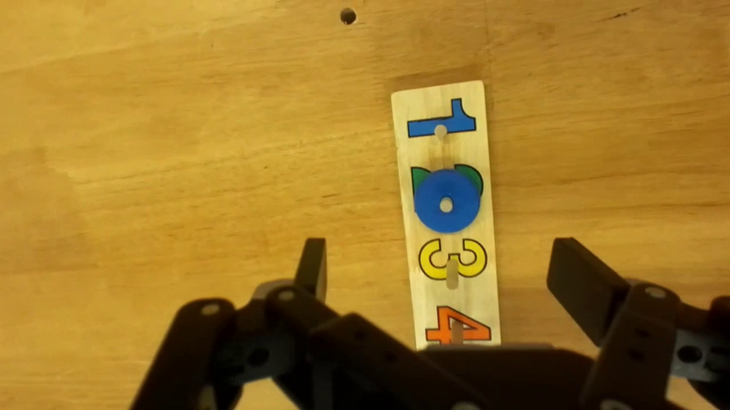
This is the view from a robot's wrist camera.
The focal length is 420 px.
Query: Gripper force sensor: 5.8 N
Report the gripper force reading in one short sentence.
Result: The gripper force reading is 5.8 N.
Query: What's the depth of the green numeral near 471,172 in this frame (centimetres)? Just the number.
Result: 25.5
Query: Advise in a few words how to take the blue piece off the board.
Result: Lift it straight up.
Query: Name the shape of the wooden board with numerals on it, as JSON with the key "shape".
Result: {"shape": "rectangle"}
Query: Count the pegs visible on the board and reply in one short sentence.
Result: There are four pegs visible.
